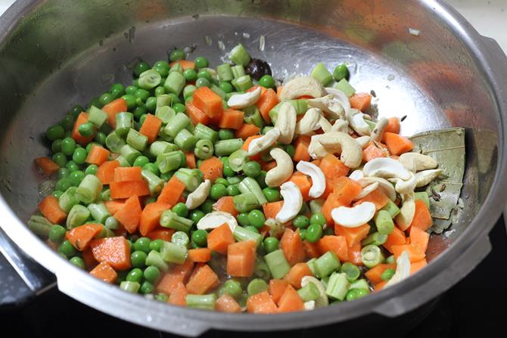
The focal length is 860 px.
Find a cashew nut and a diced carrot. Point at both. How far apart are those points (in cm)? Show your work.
Cashew nut: at (337, 147), depth ≈ 41.1 cm
Diced carrot: at (112, 252), depth ≈ 39.1 cm
Gap in the image plane ≈ 11.4 cm
Depth gap = 41.1 - 39.1 = 2.0 cm
Straight-line distance = √(gap in the image plane² + depth gap²) = √(11.4² + 2.0²) = 11.6 cm
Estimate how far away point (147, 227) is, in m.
0.40
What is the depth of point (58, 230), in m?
0.40
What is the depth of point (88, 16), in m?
0.45
